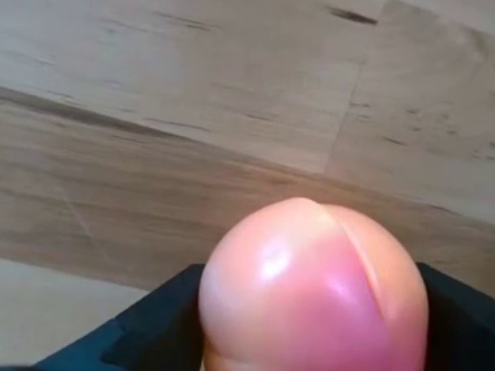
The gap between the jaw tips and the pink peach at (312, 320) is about 3.1 centimeters.
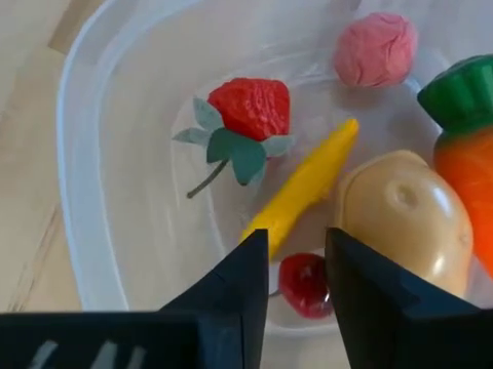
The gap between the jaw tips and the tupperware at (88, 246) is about 8.7 centimeters.
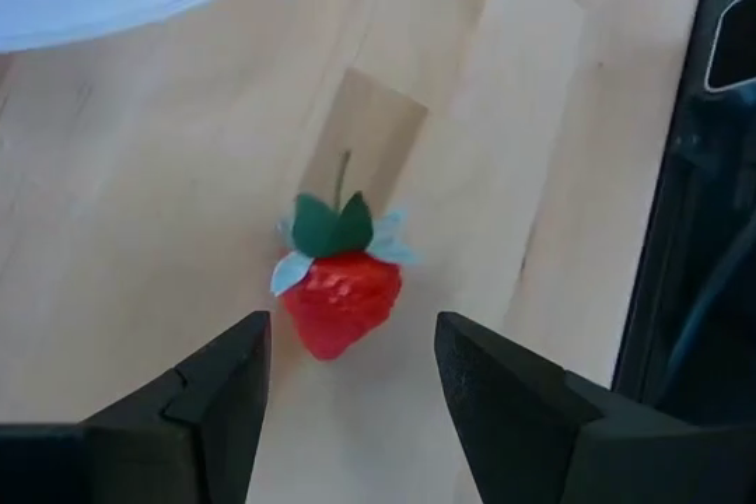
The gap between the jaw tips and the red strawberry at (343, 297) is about 1.2 centimeters.
